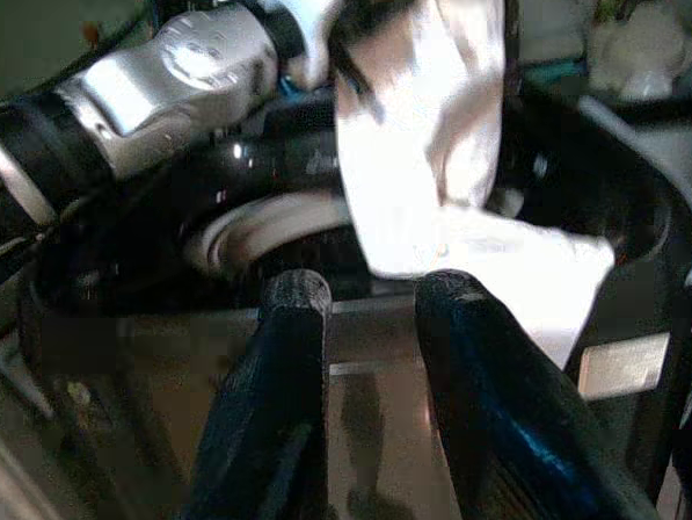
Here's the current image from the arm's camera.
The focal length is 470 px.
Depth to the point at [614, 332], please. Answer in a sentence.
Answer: That's 33.2 cm.
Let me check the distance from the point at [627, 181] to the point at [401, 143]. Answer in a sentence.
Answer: It comes to 22.0 cm.
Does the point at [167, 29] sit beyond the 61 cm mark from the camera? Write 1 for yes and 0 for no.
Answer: 0
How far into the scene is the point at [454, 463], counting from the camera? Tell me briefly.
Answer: Looks like 7.6 cm.
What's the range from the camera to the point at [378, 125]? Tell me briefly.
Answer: Maybe 32.5 cm.
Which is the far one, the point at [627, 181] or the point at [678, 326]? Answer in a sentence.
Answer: The more distant is the point at [627, 181].
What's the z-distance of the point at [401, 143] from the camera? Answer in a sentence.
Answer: It's about 33.3 cm away.
